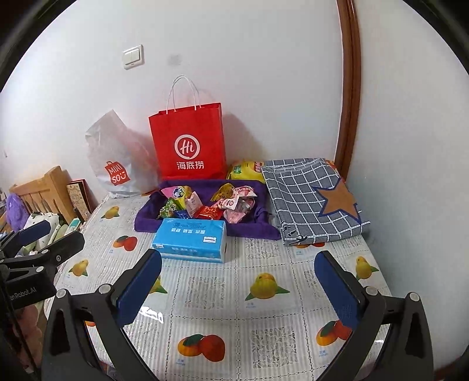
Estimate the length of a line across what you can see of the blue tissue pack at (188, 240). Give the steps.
Physical span ≈ 9.3 cm
Opposite edges: (187, 260), (190, 218)
Span in pixels = √((190 - 187)² + (260 - 218)²) = 42 px
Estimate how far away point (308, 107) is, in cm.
56.4
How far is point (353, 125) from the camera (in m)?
0.538
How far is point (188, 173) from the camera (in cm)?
58.9
